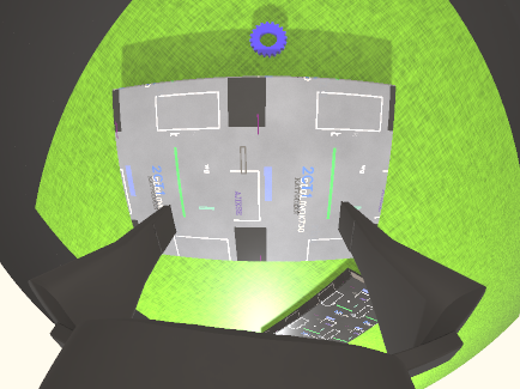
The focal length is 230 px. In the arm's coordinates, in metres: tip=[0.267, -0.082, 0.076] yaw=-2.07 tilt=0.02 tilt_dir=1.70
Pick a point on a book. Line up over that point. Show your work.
Book: pixel (255, 162)
Going straight down, the gripper lands at: (260, 174)
Error right in the image ≈ -0.004 m
Error up in the image ≈ 0.011 m
Image right, in the arm's axes = (cos(yaw), sin(yaw)) = (cos(-2.07), sin(-2.07)) = (-0.479, -0.878)
Image up, in the arm's axes = (-sin(yaw), cos(yaw)) = (0.878, -0.479)
Move = error right · image right + error up · image up = -0.004 · (-0.479, -0.878) + 0.011 · (0.878, -0.479) = (0.012, -0.002) m
New position = tip + move = (0.267, -0.082) + (0.012, -0.002) = (0.279, -0.084) m
Length of the move = √(0.012² + (-0.002)²) = 0.012 m
Lined up before the move (within 0.02 m)? 0.012 < 0.02, so yes
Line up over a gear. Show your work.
Gear: pixel (265, 31)
Going straight down, the gripper lands at: (260, 174)
Error right in the image ≈ 0.006 m
Error up in the image ≈ 0.116 m
Image right, in the arm's axes = (cos(yaw), sin(yaw)) = (cos(-2.07), sin(-2.07)) = (-0.479, -0.878)
Image up, in the arm's axes = (-sin(yaw), cos(yaw)) = (0.878, -0.479)
Move = error right · image right + error up · image up = 0.006 · (-0.479, -0.878) + 0.116 · (0.878, -0.479) = (0.099, -0.061) m
New position = tip + move = (0.267, -0.082) + (0.099, -0.061) = (0.366, -0.143) m
Length of the move = √(0.099² + (-0.061)²) = 0.116 m
Lined up before the move (within 0.02 m)? 0.116 ≥ 0.02, so no
